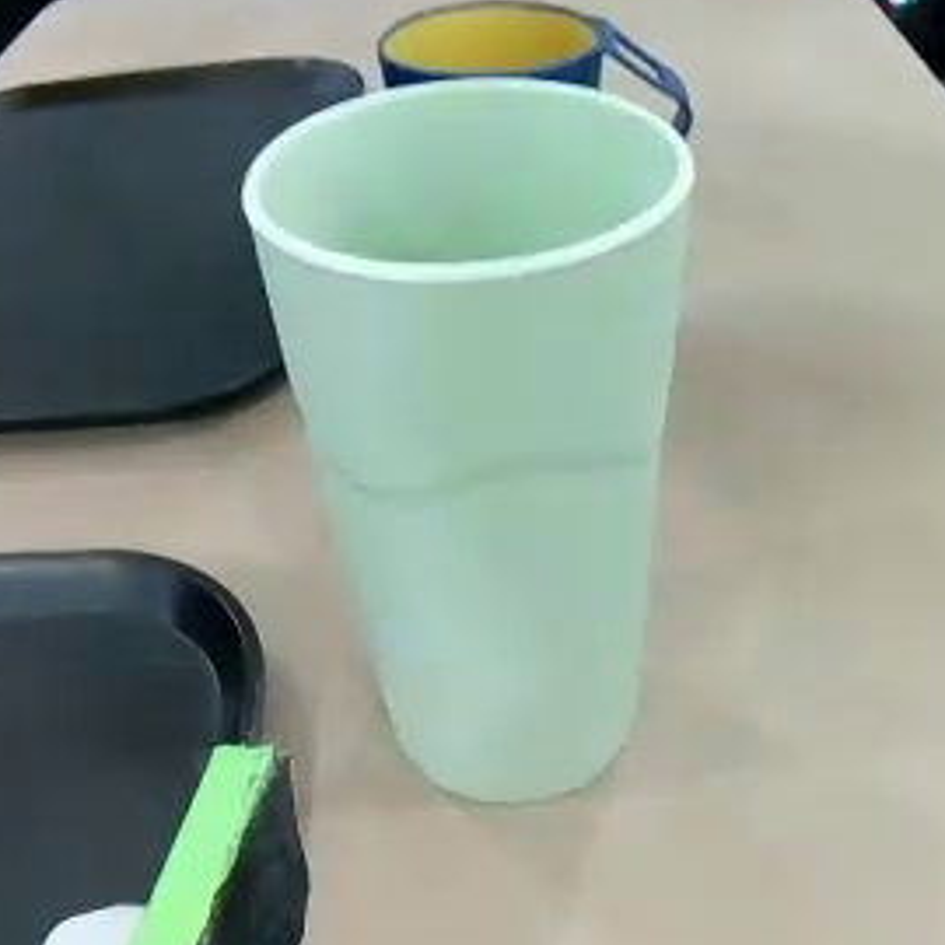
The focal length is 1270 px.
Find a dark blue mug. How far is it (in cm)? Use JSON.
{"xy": [495, 36], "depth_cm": 45.5}
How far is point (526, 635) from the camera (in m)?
0.265
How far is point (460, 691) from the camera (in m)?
0.277
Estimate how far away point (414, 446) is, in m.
0.227
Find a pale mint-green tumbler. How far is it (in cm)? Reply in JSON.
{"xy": [495, 579], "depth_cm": 25.2}
